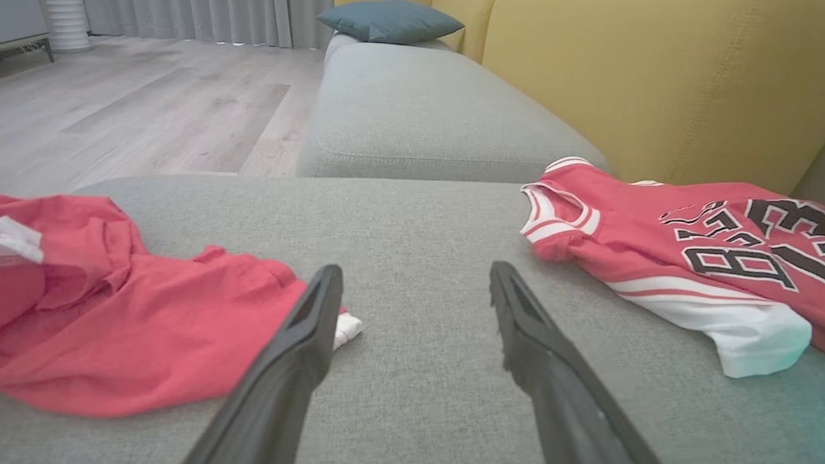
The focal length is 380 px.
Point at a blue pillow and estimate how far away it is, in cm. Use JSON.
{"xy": [394, 21], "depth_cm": 151.0}
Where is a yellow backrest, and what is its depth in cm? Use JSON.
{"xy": [695, 55], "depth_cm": 56.3}
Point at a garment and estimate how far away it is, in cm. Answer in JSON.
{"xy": [740, 259], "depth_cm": 26.0}
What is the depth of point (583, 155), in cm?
67.3
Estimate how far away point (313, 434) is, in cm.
17.9
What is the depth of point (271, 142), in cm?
143.7
